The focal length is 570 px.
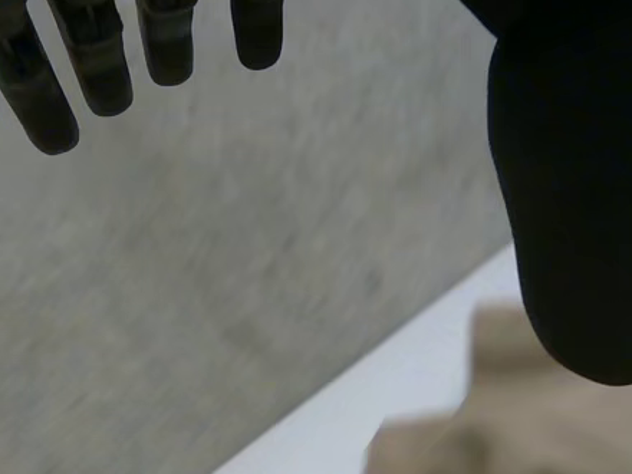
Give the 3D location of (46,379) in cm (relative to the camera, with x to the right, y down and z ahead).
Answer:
(-26.4, 14.0, 52.7)

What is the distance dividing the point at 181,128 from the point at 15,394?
12.95 inches

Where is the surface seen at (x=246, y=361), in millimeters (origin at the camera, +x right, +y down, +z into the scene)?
(-79, 141, 629)

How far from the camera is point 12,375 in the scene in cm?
51.3

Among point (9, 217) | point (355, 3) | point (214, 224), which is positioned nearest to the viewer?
point (9, 217)

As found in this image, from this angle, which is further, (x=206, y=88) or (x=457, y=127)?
(x=457, y=127)

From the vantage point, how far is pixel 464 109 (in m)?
0.849

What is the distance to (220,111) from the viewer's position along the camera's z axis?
661 millimetres

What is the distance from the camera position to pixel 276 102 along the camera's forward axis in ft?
2.294

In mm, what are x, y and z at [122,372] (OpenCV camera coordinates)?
(-199, 140, 562)

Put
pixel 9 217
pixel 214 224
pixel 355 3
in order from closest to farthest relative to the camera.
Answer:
1. pixel 9 217
2. pixel 214 224
3. pixel 355 3

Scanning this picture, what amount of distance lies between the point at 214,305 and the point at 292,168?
0.639 feet

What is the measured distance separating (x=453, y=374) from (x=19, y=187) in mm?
460

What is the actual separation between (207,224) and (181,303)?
0.309 ft

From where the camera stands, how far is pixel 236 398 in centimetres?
61.6

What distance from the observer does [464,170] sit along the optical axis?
32.74 inches

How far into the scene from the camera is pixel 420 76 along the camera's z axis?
818mm

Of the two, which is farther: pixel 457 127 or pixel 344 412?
pixel 457 127

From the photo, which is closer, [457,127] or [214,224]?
[214,224]

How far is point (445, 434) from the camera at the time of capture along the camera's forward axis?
1.401 feet

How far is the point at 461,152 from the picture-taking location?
83.3 cm

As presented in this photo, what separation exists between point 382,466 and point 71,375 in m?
0.316

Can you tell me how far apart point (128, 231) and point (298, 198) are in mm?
209
